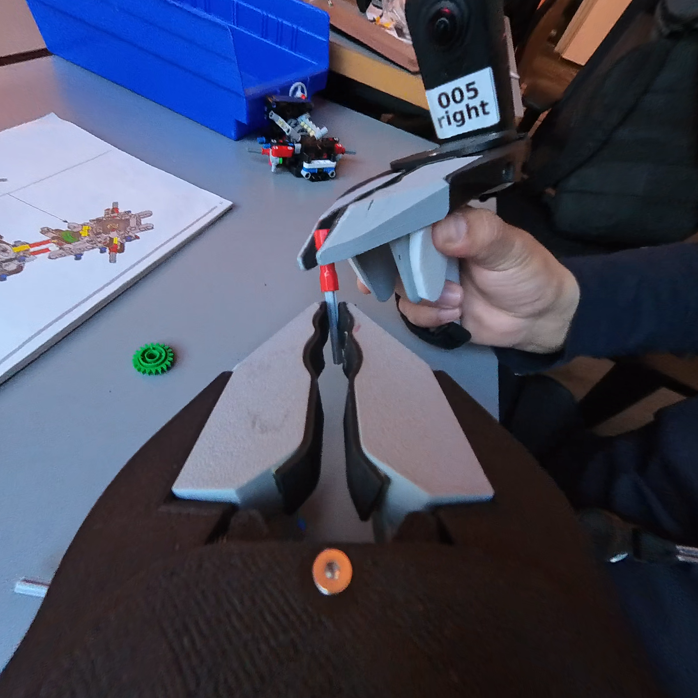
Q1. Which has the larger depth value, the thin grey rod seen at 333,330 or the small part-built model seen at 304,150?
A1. the small part-built model

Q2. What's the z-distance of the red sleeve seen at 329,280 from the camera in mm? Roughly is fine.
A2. around 133 millimetres

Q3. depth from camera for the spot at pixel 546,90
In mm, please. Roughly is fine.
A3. around 901 millimetres

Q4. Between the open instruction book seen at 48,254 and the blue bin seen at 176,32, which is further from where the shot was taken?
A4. the blue bin

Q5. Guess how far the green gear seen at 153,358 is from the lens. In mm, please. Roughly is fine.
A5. around 198 millimetres

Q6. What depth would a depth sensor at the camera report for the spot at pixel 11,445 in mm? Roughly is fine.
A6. around 156 millimetres

